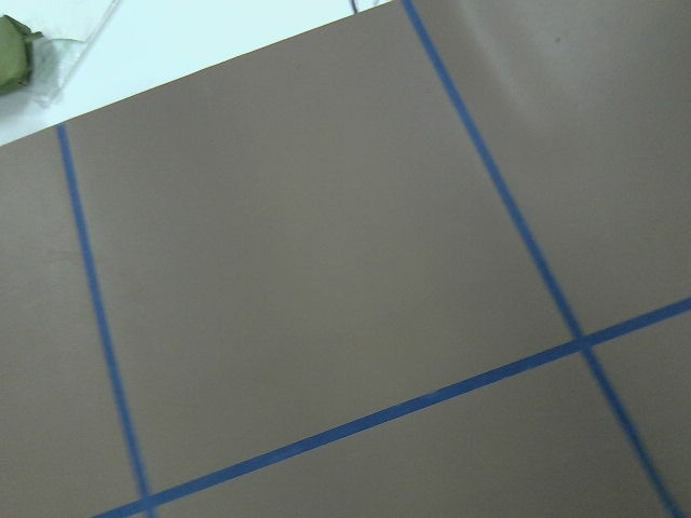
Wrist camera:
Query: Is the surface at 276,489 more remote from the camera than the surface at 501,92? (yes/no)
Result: No
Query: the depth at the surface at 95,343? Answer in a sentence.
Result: From where the picture was taken, the surface at 95,343 is about 456 millimetres away.
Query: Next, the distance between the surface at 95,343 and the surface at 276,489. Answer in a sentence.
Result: The surface at 276,489 lies at a distance from the surface at 95,343 of about 210 millimetres.
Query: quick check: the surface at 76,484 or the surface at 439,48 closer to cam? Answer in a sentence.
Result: Comparing the surface at 76,484 and the surface at 439,48, the smaller distance from the camera belongs to the surface at 76,484.
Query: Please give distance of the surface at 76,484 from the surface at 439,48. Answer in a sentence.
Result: The estimated distance from the surface at 439,48 to the surface at 76,484 is 524 millimetres.
